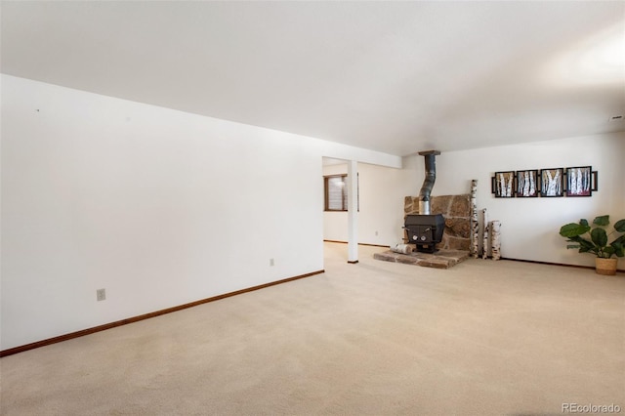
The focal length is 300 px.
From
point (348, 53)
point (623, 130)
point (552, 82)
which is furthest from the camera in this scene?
point (623, 130)

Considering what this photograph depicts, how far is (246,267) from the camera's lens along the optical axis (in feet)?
13.5

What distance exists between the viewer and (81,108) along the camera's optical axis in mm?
2850

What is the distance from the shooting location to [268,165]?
437 cm

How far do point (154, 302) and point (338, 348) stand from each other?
2082 mm

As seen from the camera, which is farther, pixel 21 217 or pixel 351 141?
pixel 351 141

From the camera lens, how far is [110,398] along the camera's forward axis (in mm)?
1899

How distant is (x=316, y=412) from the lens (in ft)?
5.72

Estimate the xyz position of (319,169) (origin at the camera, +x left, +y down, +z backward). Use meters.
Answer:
(-0.12, -0.65, -5.12)

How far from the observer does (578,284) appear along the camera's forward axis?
419cm

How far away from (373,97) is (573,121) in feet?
10.6

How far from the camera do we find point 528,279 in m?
4.48

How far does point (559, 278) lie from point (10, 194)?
658 centimetres

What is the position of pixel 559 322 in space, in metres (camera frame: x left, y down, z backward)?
(-2.37, 1.10, -2.92)

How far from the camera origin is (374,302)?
359 cm

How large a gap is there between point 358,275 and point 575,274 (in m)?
3.36

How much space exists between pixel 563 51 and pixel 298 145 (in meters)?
3.31

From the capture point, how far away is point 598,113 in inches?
153

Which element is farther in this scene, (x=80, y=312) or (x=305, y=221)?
(x=305, y=221)

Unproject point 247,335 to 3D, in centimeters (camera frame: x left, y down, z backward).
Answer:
(59, 116, -277)

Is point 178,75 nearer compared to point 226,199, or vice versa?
point 178,75

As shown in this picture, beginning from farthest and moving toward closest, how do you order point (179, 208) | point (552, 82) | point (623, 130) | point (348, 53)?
point (623, 130)
point (179, 208)
point (552, 82)
point (348, 53)

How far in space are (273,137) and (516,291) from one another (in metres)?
3.87
